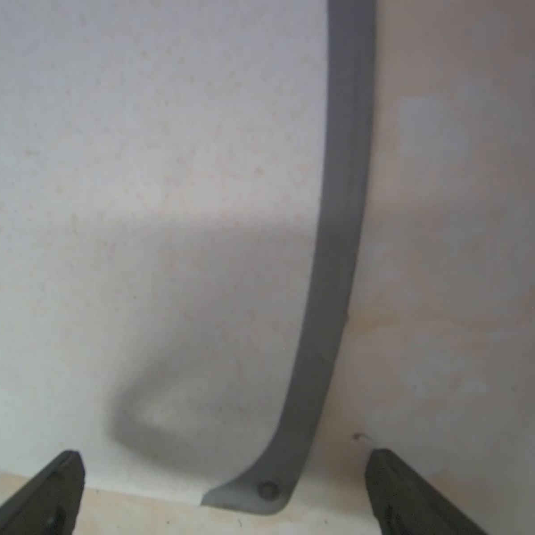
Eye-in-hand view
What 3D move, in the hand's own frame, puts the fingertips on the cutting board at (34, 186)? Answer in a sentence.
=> 60 mm to the left, 70 mm up and 32 mm forward to get there.
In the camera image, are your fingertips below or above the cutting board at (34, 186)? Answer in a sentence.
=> In the camera image, the fingertips are below the cutting board at (34, 186).
